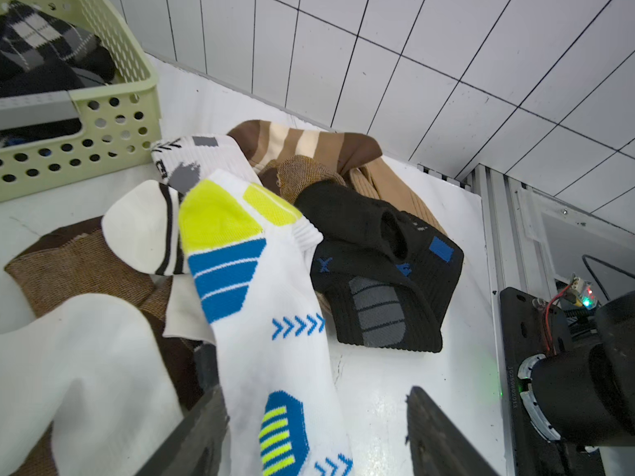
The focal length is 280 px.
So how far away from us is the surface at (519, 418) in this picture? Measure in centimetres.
23.2cm, roughly.

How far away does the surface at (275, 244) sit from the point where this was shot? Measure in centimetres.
I'd estimate 17.2cm.

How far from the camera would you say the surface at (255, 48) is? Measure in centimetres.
Roughly 40.8cm from the viewpoint.

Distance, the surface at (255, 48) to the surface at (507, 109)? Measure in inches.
I'd say 13.9in.

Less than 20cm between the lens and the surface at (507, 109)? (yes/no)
No

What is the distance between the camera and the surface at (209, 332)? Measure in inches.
It's 6.8in away.

